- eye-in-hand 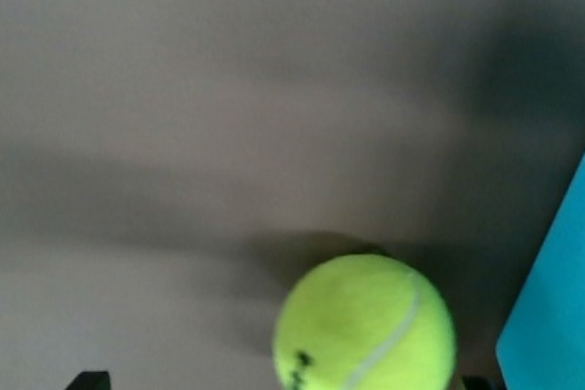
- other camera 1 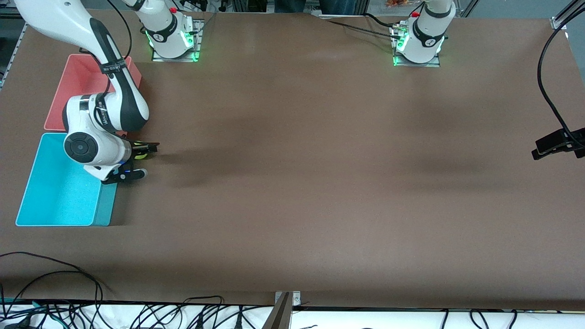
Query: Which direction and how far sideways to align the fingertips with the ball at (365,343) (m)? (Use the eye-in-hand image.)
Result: About 0.023 m to the right, I think.
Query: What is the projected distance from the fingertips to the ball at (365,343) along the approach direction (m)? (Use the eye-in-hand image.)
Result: 0.024 m in the pointing direction.
